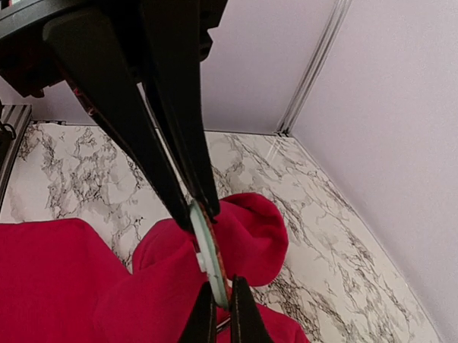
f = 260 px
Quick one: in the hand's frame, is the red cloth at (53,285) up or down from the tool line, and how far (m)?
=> 0.157 meters down
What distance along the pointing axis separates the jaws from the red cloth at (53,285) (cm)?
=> 9.5 centimeters
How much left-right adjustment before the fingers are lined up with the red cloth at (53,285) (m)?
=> 0.195 meters to the left
